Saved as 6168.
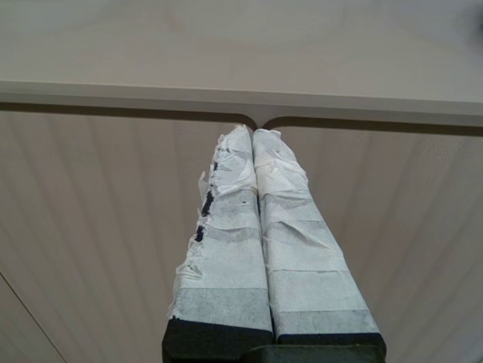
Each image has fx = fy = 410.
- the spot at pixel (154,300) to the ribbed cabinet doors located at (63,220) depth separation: 0.152 metres
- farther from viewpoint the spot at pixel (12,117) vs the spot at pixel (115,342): the spot at pixel (115,342)
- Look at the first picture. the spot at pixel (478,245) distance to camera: 0.527 metres
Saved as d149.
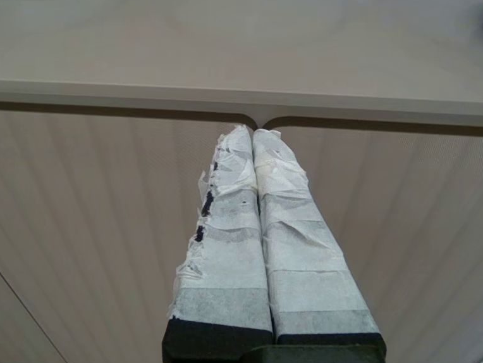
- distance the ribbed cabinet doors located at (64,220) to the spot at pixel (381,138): 0.415 metres
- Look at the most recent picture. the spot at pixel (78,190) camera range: 0.507 metres
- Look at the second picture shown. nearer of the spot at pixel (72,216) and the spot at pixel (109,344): the spot at pixel (72,216)
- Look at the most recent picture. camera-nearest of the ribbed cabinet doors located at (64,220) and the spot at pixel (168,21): the spot at pixel (168,21)
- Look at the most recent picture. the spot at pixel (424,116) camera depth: 0.395 metres
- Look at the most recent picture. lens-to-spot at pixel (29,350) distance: 0.966 metres
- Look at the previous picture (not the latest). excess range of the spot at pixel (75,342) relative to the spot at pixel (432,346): 0.142 metres
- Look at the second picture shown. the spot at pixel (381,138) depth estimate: 0.415 metres
